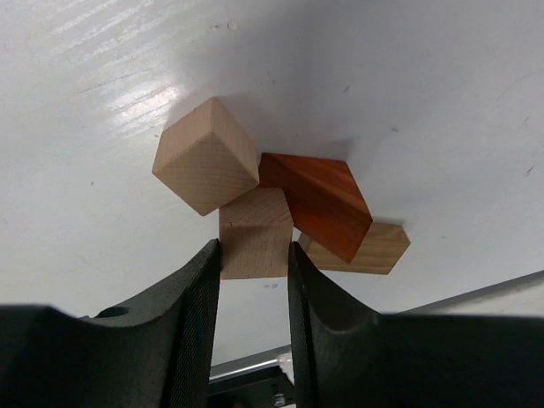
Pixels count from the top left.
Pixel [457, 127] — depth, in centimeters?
16.4 cm

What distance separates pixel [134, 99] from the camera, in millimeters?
139 mm

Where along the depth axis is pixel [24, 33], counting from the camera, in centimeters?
12.0 cm

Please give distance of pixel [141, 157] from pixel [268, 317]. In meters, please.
0.157 m

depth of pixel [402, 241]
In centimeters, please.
19.5 cm

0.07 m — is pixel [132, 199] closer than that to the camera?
nope

